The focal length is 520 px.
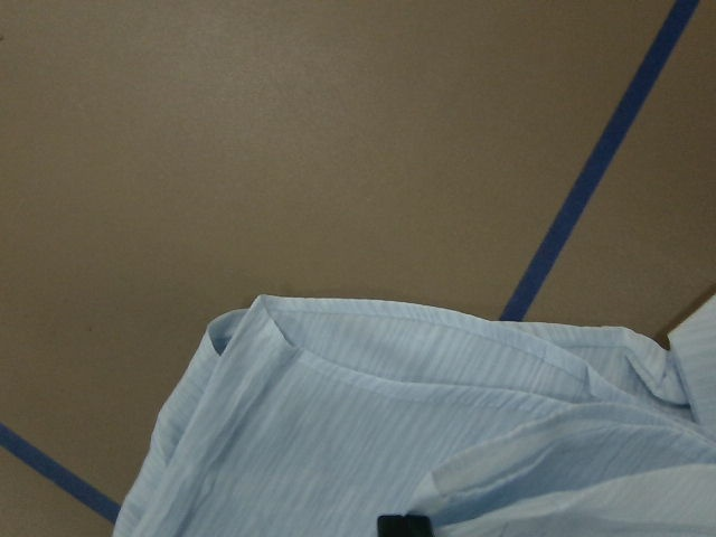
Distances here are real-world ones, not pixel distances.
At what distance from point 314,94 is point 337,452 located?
18.2 cm

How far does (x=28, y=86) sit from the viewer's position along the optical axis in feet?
0.958

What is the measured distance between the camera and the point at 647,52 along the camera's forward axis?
0.247 meters

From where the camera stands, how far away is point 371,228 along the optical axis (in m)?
0.259

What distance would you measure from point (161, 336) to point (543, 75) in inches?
9.11

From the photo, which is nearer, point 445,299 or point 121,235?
point 445,299

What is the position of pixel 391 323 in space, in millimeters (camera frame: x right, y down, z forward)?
(16, 28, 254)

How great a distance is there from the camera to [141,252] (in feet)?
0.898

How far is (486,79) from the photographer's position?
253 millimetres

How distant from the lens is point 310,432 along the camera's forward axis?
0.837 feet

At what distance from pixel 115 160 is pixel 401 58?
6.36 inches

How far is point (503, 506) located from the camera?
0.225 metres

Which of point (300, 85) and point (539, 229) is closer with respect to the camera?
point (539, 229)

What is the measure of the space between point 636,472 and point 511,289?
99 millimetres

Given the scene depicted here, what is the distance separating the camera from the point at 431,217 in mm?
255

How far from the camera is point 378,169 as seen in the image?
261 millimetres

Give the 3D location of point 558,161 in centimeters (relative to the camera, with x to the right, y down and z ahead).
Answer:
(9.4, -5.0, 24.5)

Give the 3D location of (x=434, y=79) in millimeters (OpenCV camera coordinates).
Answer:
(38, -93, 258)

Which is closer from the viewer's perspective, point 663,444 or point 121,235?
point 663,444

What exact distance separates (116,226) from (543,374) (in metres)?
0.230

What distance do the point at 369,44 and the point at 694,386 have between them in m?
0.225
